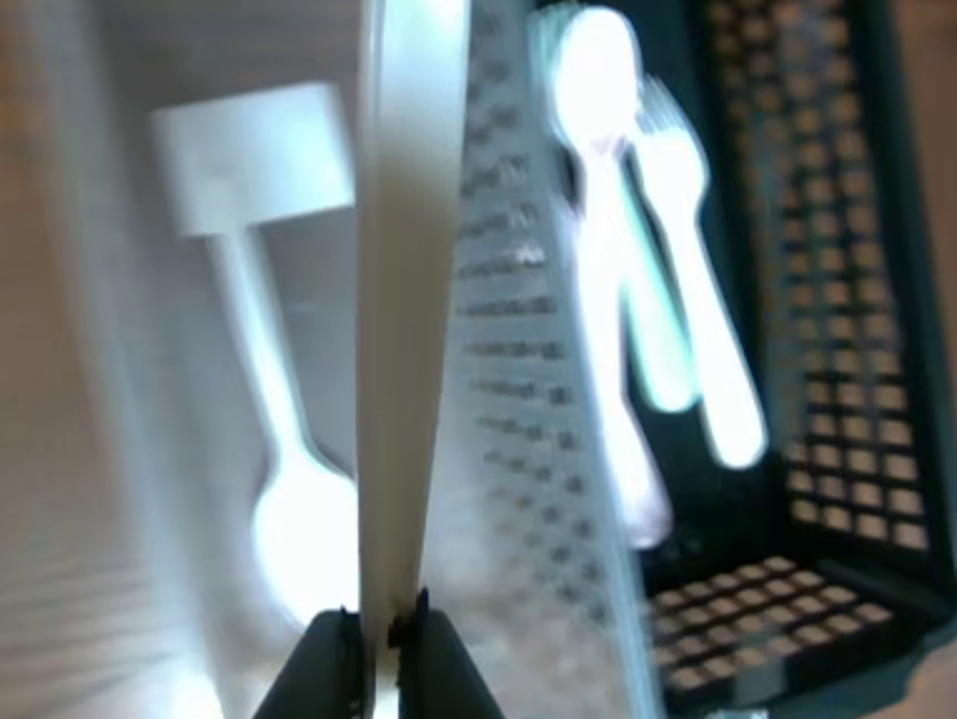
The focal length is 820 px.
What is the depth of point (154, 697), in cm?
29.1
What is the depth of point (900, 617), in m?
0.27
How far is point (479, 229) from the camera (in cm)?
26.5
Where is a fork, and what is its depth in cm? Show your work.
Location: (672, 164)
Edge pixels: (651, 77), (741, 466)
Size in the image = √((741 − 651)² + (466 − 77)²) = 399 px
Physical size ≈ 15.8 cm
Distance from the camera = focal length × physical size ÷ size in the image = 820 × 15.8 ÷ 399 = 32.5 cm
